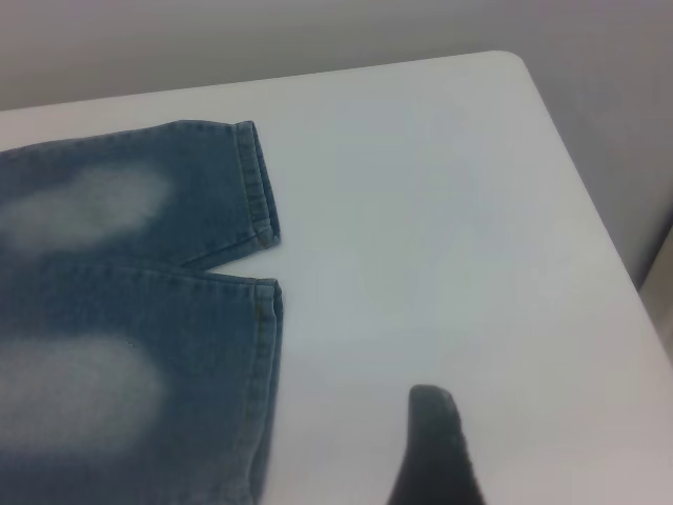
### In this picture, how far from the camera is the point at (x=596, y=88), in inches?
32.8 inches

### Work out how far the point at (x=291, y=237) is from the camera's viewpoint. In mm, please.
568 millimeters

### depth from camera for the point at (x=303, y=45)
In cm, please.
77.4 centimeters

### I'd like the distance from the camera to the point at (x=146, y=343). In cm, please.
50.1 centimeters

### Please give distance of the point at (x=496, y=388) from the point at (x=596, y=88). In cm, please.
53.3 centimeters

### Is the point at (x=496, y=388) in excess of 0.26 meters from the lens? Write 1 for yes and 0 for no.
1

